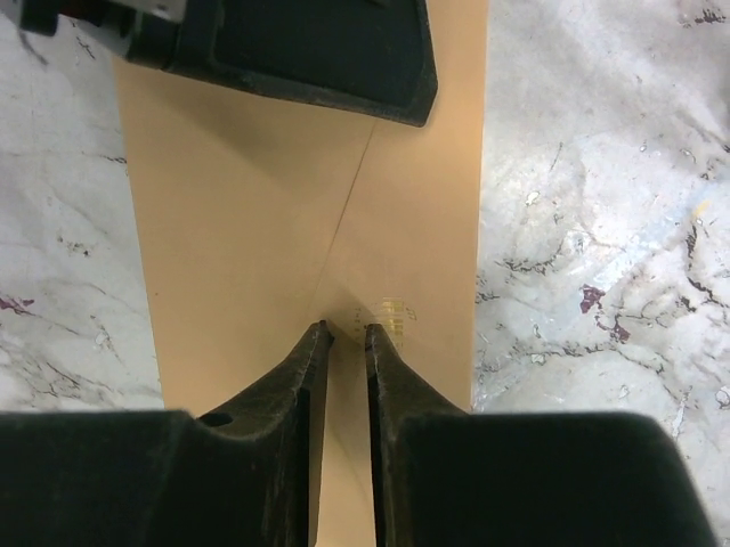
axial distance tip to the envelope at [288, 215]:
1 in
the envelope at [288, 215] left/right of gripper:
left
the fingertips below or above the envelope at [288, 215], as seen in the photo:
below
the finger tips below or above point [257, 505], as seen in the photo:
above
